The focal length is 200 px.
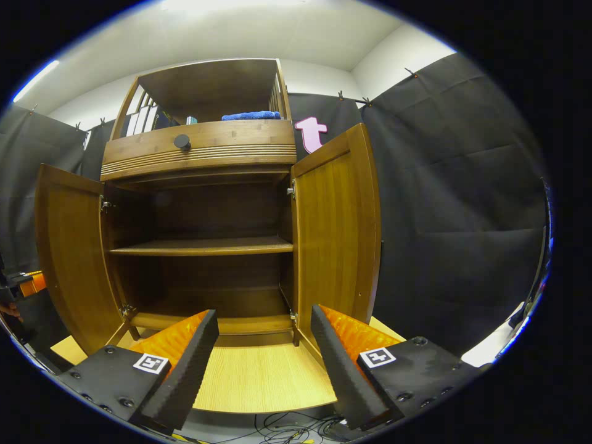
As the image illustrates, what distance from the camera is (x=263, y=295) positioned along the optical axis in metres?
0.80

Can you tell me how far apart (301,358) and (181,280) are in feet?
2.10

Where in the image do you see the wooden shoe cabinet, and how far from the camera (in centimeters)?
[198, 144], 41.8 centimeters

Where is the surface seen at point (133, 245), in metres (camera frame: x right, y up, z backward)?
(-0.546, -0.089, -0.495)

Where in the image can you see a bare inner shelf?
[201, 246]

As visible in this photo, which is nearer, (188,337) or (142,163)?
(188,337)

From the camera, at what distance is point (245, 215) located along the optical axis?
815mm

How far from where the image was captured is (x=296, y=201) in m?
0.49

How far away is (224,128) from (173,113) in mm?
584

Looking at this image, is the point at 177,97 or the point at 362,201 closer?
the point at 362,201

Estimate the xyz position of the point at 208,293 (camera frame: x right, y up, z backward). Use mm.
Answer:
(-378, -369, -759)

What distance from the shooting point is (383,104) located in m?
1.04

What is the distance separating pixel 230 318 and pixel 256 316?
0.296ft

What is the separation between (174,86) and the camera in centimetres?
52.3

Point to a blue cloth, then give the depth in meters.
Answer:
(251, 115), 0.494 meters

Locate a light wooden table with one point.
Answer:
(257, 375)

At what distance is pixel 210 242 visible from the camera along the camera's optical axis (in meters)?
0.60

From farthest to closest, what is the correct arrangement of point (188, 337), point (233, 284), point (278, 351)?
1. point (233, 284)
2. point (278, 351)
3. point (188, 337)

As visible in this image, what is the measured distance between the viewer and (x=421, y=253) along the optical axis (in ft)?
2.97

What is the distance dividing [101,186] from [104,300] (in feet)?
1.21

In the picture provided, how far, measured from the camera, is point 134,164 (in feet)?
1.18
